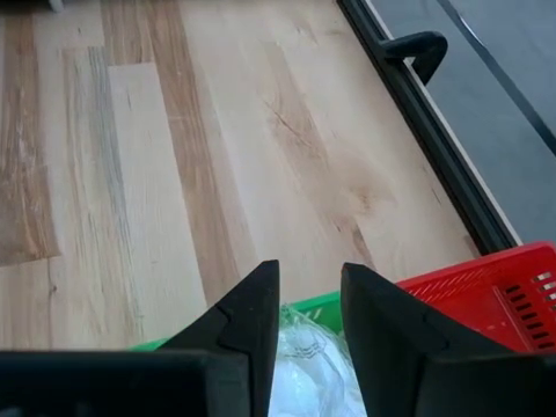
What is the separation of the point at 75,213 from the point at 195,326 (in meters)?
0.25

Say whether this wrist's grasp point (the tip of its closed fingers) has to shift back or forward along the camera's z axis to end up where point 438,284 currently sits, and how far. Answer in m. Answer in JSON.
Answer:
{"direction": "forward", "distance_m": 0.138}

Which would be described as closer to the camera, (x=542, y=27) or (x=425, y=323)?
(x=425, y=323)

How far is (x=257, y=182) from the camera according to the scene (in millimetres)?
317

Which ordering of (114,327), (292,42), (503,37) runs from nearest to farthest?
(114,327) → (292,42) → (503,37)

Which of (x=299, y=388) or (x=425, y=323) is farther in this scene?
(x=299, y=388)

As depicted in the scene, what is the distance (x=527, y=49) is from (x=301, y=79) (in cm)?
230.4

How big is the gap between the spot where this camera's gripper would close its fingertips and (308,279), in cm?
17.7

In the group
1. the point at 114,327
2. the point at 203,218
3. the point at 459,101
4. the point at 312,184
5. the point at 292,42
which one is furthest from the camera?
the point at 459,101

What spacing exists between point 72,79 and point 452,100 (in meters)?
1.78

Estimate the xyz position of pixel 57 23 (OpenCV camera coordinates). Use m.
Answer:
(-0.220, -0.184, 0.372)

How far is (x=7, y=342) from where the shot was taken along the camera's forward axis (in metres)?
0.23

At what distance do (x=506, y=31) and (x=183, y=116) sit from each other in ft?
8.07

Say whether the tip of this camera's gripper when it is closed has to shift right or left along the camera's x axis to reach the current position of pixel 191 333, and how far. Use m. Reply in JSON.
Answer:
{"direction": "left", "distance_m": 0.025}

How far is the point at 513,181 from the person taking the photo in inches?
61.71

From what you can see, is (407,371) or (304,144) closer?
(407,371)

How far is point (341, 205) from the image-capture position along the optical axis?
319 mm

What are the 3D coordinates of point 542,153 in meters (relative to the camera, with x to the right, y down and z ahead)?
(1.183, -0.246, 1.682)

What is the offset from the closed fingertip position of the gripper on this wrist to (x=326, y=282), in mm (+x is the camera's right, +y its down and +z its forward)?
(26, 36, 174)

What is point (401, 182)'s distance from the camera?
13.43 inches

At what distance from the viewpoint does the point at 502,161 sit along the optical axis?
1615 millimetres

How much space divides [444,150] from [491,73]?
76.60 inches

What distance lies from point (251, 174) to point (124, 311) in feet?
0.47

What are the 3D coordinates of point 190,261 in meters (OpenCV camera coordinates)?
(-0.064, 0.038, 0.275)

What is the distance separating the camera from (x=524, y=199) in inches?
60.03

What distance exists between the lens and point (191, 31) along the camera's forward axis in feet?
1.30

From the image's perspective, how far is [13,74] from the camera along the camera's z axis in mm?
332
